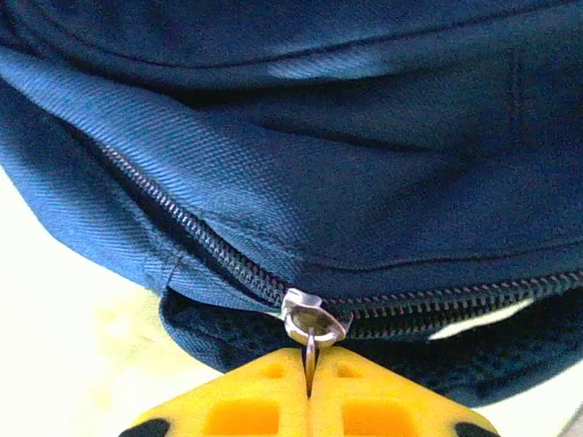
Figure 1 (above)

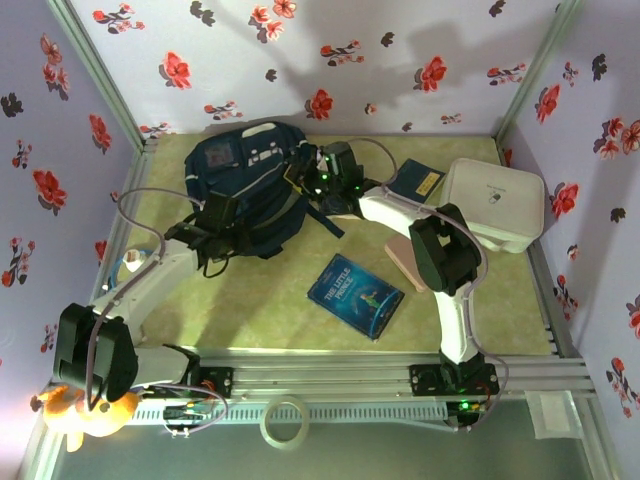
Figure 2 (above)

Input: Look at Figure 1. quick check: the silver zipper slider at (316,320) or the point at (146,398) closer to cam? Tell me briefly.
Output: Should be the silver zipper slider at (316,320).
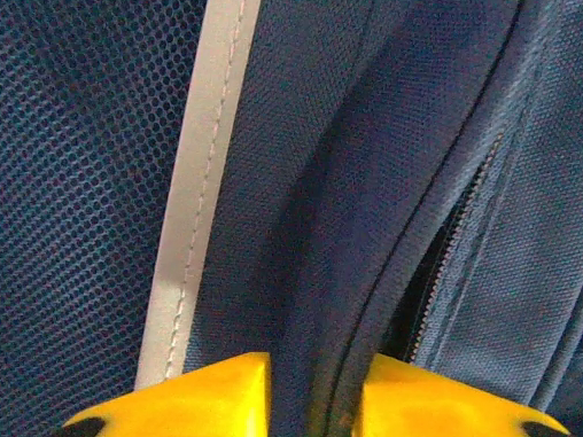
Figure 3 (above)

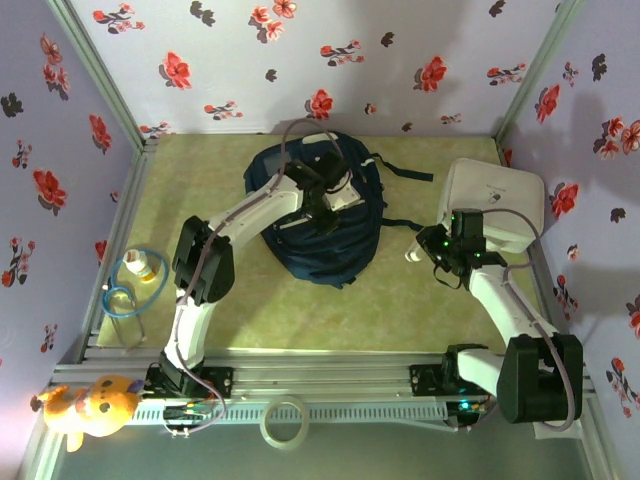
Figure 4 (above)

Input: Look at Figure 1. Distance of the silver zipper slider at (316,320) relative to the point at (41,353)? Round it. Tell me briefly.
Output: It's about 0.14 metres.
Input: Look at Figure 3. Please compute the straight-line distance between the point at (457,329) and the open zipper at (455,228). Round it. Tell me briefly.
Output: It comes to 0.03 metres.
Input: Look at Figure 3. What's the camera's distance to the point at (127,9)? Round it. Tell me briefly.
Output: About 0.10 metres from the camera.
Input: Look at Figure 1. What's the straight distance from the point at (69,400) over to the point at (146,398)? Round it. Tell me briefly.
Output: 0.03 metres
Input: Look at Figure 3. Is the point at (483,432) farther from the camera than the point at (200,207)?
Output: No
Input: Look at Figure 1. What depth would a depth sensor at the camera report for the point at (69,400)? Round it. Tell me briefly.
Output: It's roughly 0.19 metres from the lens.
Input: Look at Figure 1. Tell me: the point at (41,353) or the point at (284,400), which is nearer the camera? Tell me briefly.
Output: The point at (284,400) is closer.
